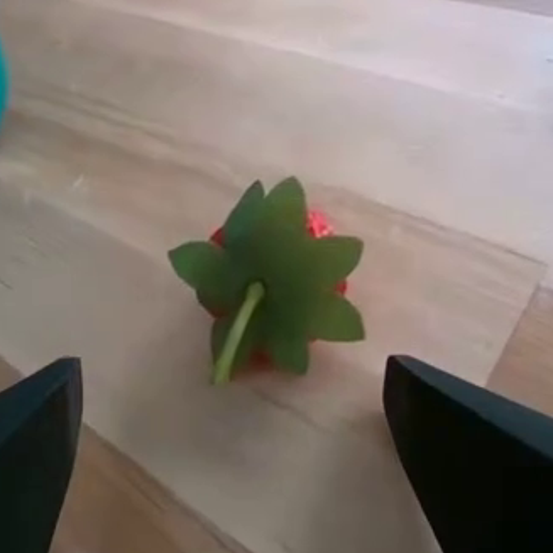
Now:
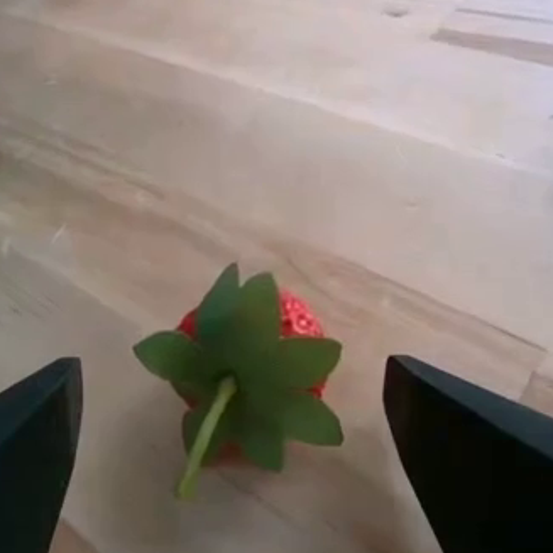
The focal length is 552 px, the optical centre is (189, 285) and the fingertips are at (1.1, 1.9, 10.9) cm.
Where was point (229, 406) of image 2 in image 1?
[257, 308]
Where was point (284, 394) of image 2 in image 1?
[309, 296]
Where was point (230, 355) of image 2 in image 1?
[258, 263]
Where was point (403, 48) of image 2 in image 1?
[405, 4]
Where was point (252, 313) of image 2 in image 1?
[278, 220]
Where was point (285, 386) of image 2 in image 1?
[310, 287]
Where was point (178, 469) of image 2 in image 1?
[208, 370]
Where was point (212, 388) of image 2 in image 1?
[240, 294]
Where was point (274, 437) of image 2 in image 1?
[300, 339]
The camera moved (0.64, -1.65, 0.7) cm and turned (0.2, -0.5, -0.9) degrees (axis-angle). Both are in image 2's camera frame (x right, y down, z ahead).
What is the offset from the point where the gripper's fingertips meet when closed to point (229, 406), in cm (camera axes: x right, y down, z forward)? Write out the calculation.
Match in image 1: (257, 308)
Lens distortion: small
Without the rotation = (257, 308) rotated by (-0.2, 0.5, 0.9) degrees = (262, 311)
Shift in y = 311 - 406 = -95 px
Pixels from centre = 311 - 285 = 26 px
Depth = (focal length * move down - pixels from centre * move ahead) / shift = (552 * (-1.65) - 26 * 0.7) / (-95) = (-910.8 - 18.2) / (-95) = -929 / (-95) = 9.8 cm
Right of the camera = (x - centre x) * depth / focal length = (229 - 189) * 9.8 / 552 = 0.7 cm
Down from the camera = (y - centre y) * depth / focal length = (406 - 285) * 9.8 / 552 = 2.1 cm
Offset = (right, down, depth) - fingertips = (0.7, 2.1, 9.8) - (1.1, 1.9, 10.9) = (-0.4, 0.2, -1.1) cm
Is that point where the fingertips would close? yes
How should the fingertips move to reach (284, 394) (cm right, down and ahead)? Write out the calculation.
Match in image 1: (309, 296)
Lens distortion: small
Without the rotation = (309, 296) rotated by (-0.2, 0.5, 0.9) degrees = (314, 300)
Shift in y = 300 - 394 = -94 px
Pixels from centre = 300 - 285 = 15 px
Depth = (focal length * move down - pixels from centre * move ahead) / shift = (552 * (-1.65) - 15 * 0.7) / (-94) = (-910.8 - 10.5) / (-94) = -921.3 / (-94) = 9.8 cm
Right of the camera = (x - centre x) * depth / focal length = (284 - 189) * 9.8 / 552 = 1.7 cm
Down from the camera = (y - centre y) * depth / focal length = (394 - 285) * 9.8 / 552 = 1.9 cm
Offset = (right, down, depth) - fingertips = (1.7, 1.9, 9.8) - (1.1, 1.9, 10.9) = (0.6, 0.0, -1.1) cm
Is that point where the fingertips would close? yes
